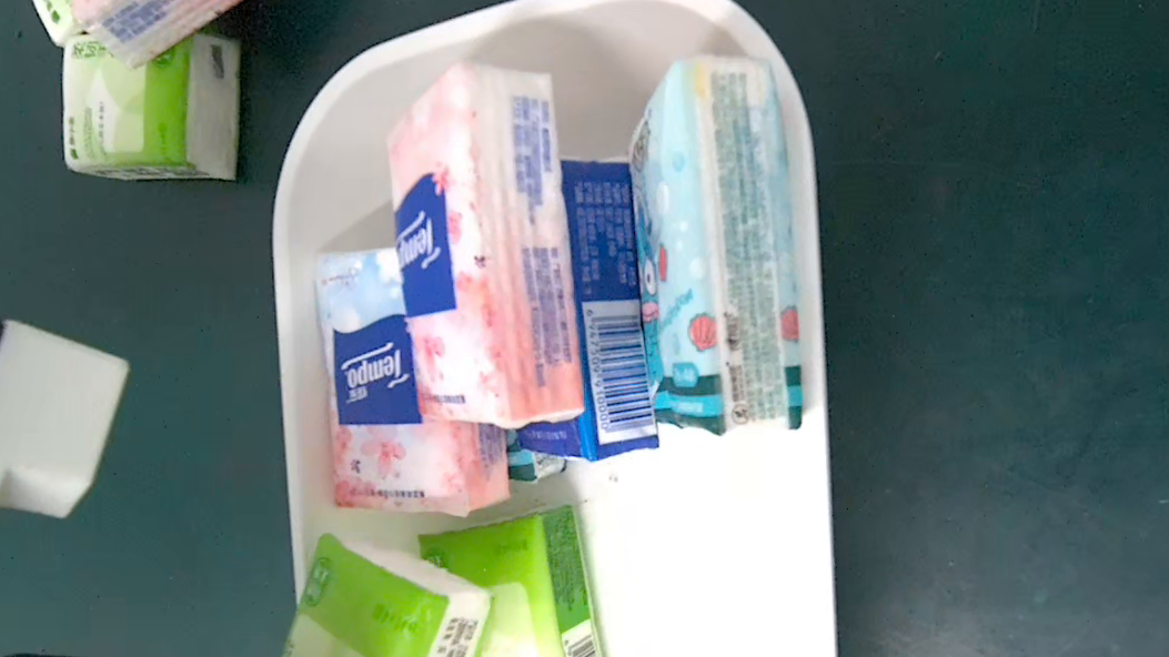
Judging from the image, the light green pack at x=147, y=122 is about 7 cm long.
